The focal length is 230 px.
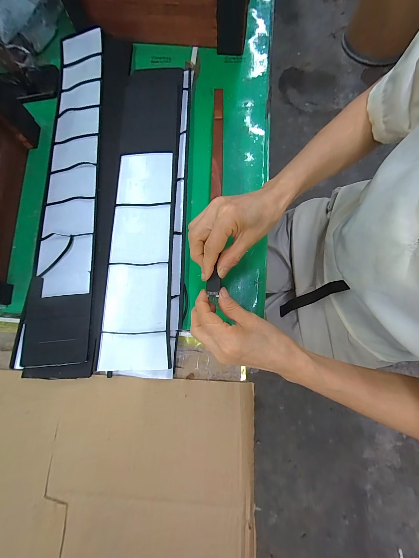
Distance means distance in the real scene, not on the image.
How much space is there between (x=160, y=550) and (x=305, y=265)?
0.45 metres

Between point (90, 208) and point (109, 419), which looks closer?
point (109, 419)

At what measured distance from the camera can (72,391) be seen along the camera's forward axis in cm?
31.0

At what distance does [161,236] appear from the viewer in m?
0.35

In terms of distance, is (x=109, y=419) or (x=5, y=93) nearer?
(x=109, y=419)

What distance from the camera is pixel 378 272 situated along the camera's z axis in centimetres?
21.9

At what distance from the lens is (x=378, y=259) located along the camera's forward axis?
0.21m

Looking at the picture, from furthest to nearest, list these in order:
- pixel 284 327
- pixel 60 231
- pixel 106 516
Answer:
pixel 284 327 > pixel 60 231 > pixel 106 516

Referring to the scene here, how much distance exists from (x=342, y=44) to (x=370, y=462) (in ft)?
6.98

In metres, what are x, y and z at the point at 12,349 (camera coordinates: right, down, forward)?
(-0.290, 0.105, 0.337)

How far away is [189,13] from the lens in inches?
16.83

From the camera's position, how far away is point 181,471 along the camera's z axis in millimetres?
284

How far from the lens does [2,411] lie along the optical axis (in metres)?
0.31

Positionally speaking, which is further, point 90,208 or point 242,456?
point 90,208

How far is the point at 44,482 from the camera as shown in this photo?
289mm

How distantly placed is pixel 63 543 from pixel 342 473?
0.96 metres

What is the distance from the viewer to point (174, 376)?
0.32m

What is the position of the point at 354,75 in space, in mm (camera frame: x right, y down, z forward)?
(845, -1188, 1332)

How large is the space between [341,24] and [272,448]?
232.5cm

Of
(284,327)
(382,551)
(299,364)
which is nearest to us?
(299,364)

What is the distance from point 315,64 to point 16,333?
1.94 m

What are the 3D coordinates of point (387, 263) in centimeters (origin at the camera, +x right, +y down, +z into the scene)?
(16.1, -1.4, 20.7)

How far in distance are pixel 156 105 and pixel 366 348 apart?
572 mm
